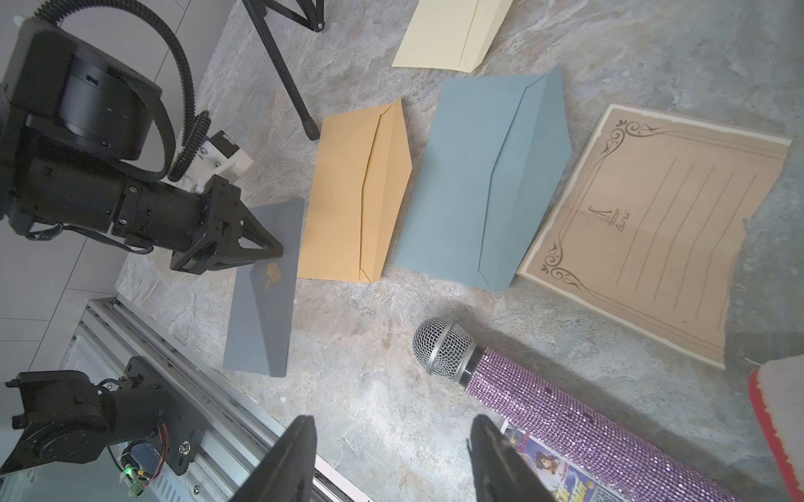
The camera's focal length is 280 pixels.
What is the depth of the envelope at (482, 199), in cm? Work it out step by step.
True span ≈ 22.1 cm
Edges: (459, 282), (519, 76)
Span in pixels = √((519 − 459)² + (282 − 76)²) = 215 px
Distance = focal length × true span / span in pixels = 280 × 22.1 / 215 = 28.8 cm
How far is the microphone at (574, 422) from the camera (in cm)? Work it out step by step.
True span ≈ 3.9 cm
Edges: (556, 451), (585, 405)
Span in pixels = √((585 − 556)² + (451 − 405)²) = 54 px
Distance = focal length × true span / span in pixels = 280 × 3.9 / 54 = 20.2 cm
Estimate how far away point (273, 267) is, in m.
0.389
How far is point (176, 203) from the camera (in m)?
0.271
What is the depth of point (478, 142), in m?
0.310
